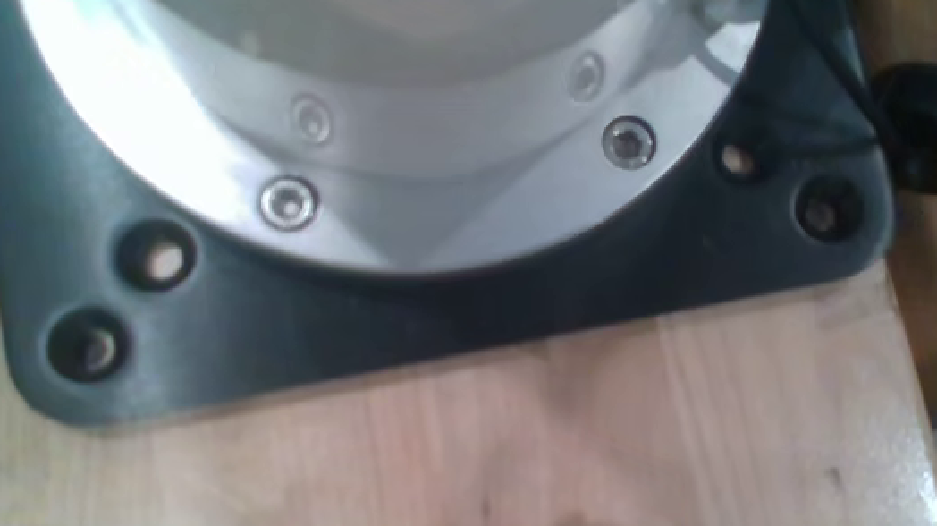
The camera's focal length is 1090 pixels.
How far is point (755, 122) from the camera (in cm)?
17.4
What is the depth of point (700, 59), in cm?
13.8
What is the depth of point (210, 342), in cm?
17.5
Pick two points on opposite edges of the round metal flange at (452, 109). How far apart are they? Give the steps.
Real size ≈ 10.0 cm
Edge pixels: (36, 41), (689, 149)
Size in pixels = sqrt((689 - 36)^2 + (149 - 41)^2) = 662 px
